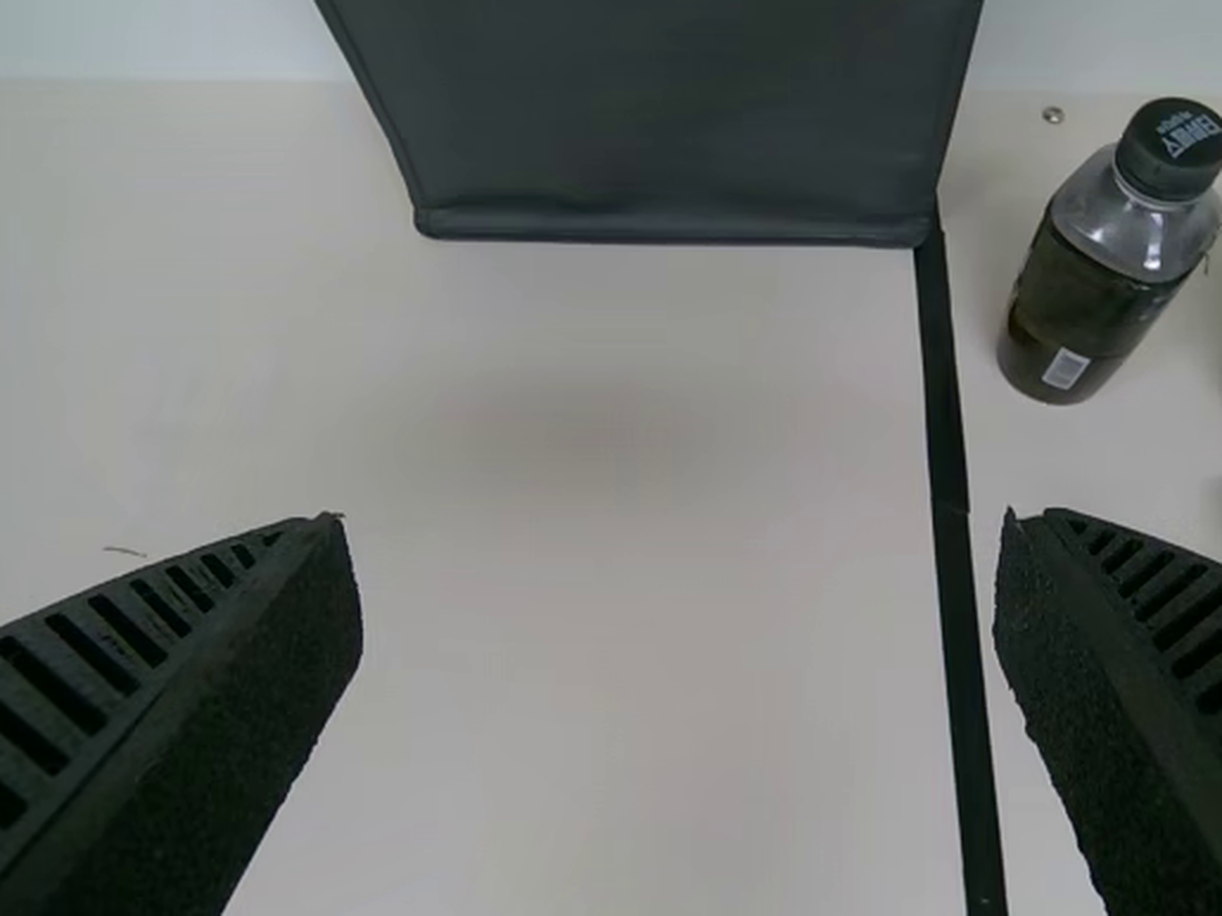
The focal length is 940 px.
The true width of the bottle at <1135, 219> is 7 centimeters.
From the viewpoint of this photo, the bottle at <1135, 219> is 39 centimeters away.
